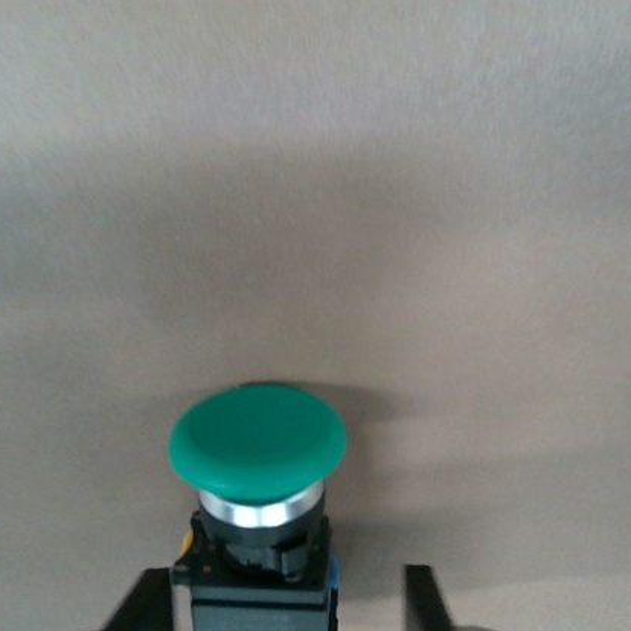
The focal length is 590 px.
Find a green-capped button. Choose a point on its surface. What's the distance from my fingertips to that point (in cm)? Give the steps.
Where the fingertips would meet: pixel (289, 594), depth: about 16.4 cm
Green-capped button: pixel (255, 444), depth: about 12.6 cm
Ahead = object depth - fingertip depth = 12.6 - 16.4 = -3.8 cm
Right of the fingertips: about -0.5 cm
Down from the fingertips: about -4.7 cm
Straight-line distance = sqrt(ahead^2 + right^2 + down^2) = sqrt((-3.8)^2 + (-0.5)^2 + (-4.7)^2) = 6.1 cm
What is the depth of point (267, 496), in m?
0.12
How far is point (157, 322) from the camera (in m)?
0.14
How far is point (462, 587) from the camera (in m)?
0.17
